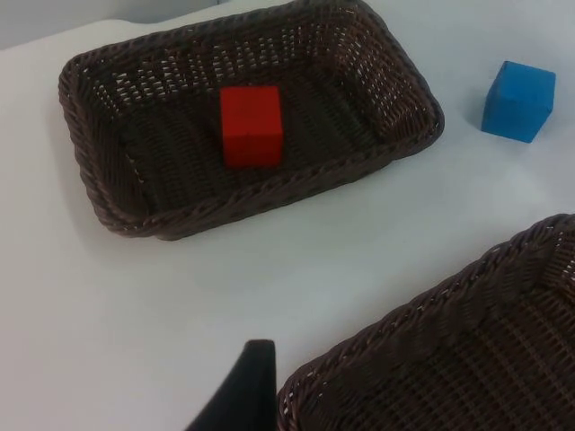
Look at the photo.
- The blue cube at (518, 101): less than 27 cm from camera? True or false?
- False
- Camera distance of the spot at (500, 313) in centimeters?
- 43.9 cm from the camera.
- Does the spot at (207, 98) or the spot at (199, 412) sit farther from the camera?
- The spot at (207, 98), it's more distant.
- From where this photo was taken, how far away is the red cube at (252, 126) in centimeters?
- The camera is 44.8 cm from the red cube at (252, 126).
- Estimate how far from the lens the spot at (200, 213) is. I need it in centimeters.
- 40.4 cm, roughly.
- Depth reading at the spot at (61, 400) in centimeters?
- Approximately 40.3 cm.
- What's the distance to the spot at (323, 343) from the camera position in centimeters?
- 43.3 cm or so.
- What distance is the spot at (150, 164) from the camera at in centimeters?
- Roughly 48.8 cm from the viewpoint.
